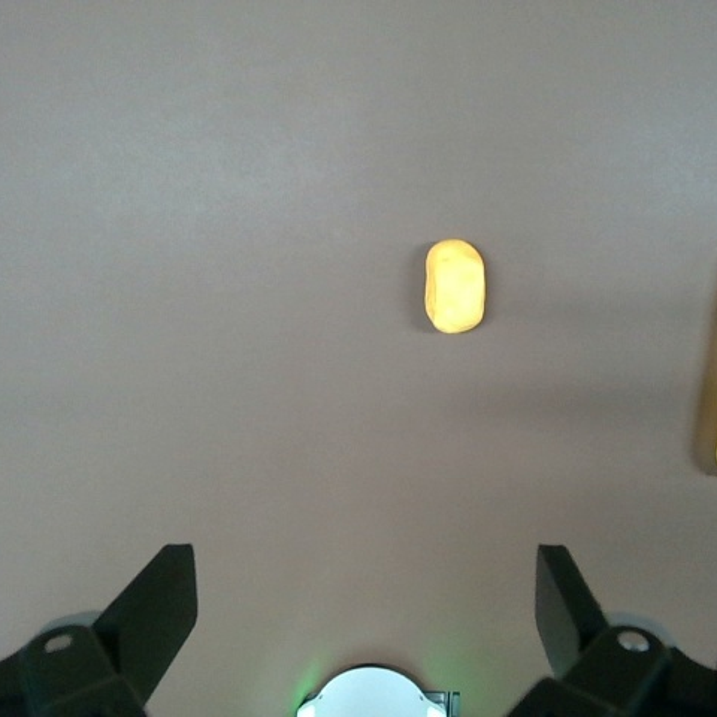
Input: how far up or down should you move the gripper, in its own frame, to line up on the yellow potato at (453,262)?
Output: Up: 12.5 centimetres.
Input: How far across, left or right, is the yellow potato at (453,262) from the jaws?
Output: Right: 5.7 centimetres.
